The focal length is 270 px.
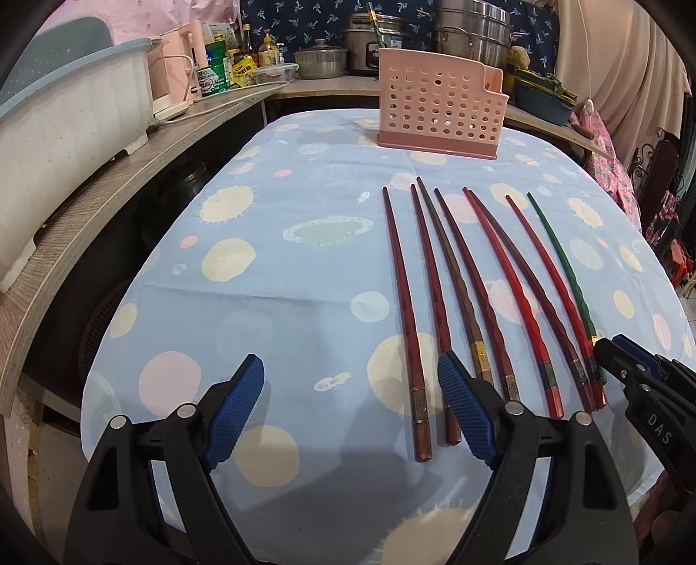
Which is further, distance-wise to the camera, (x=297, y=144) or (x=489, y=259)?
(x=297, y=144)

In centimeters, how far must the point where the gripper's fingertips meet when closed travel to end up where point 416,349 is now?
4.2

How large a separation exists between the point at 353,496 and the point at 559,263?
0.802 feet

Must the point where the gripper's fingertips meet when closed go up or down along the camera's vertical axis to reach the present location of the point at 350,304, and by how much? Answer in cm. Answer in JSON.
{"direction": "up", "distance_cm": 2.1}

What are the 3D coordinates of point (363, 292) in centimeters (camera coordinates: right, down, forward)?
(1.0, 0.7, 17.5)

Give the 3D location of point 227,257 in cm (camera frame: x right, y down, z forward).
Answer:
(-9.8, -2.0, 20.0)

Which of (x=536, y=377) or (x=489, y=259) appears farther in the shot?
(x=489, y=259)

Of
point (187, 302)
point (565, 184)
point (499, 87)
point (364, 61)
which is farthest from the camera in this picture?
point (364, 61)

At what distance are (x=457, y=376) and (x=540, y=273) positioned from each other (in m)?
0.15

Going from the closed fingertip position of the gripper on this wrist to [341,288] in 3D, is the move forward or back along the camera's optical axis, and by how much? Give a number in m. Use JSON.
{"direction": "forward", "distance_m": 0.047}

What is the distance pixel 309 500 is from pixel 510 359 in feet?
0.45

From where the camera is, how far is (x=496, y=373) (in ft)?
0.44

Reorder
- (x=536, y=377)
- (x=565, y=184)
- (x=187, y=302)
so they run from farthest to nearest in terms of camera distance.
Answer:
(x=565, y=184) > (x=187, y=302) > (x=536, y=377)

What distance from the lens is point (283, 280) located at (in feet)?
0.60

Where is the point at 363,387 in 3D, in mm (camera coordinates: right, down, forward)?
(8, 56, 134)

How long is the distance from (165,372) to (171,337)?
2.6 centimetres

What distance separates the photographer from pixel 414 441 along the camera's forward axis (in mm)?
113

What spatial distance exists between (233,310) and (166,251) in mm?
113

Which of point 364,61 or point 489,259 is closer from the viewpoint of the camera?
point 489,259

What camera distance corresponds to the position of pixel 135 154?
26.1 cm

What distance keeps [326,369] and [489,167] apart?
33.0 centimetres

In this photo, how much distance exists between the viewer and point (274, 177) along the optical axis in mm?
283

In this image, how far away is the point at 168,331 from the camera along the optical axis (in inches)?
6.07

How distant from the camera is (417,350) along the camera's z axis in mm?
146

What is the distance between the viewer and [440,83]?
0.26m

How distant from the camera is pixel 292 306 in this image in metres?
0.17

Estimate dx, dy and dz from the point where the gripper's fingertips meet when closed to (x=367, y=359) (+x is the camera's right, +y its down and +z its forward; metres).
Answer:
(0.011, 0.008, 0.015)
